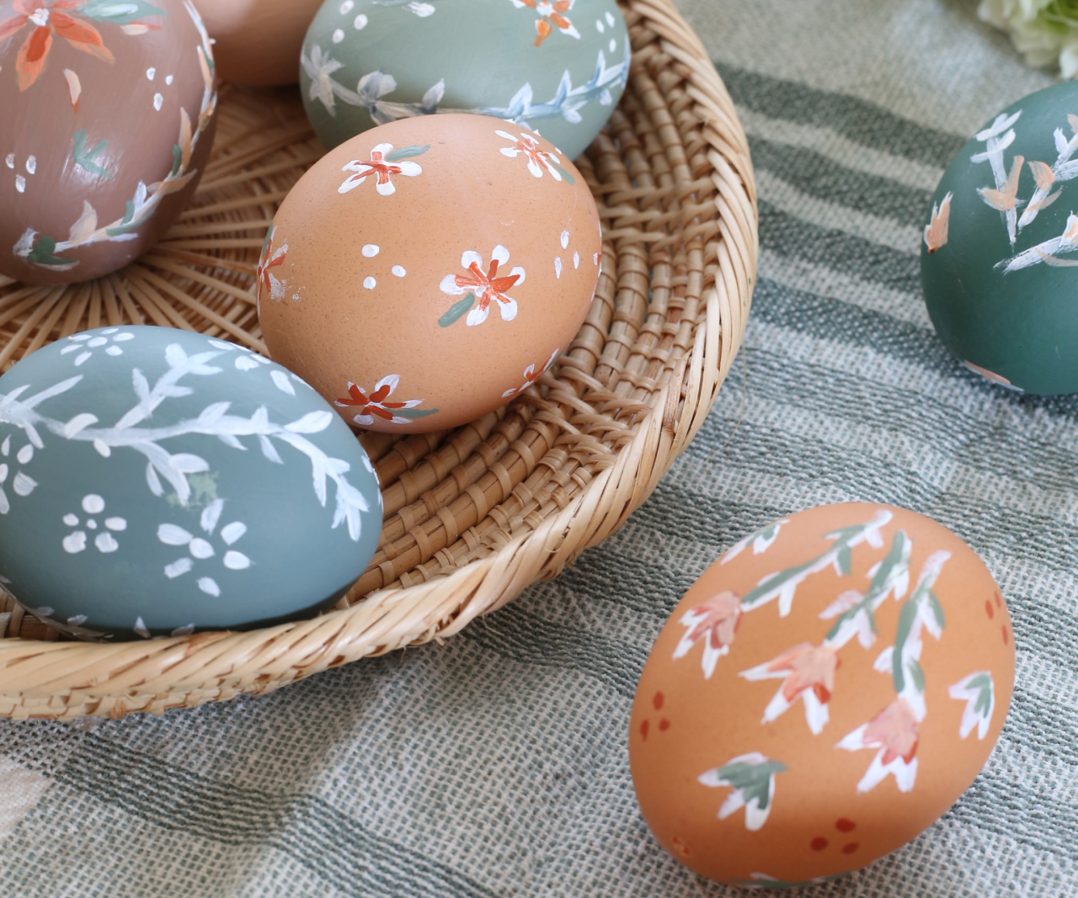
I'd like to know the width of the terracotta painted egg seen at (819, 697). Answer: 4.2 centimeters
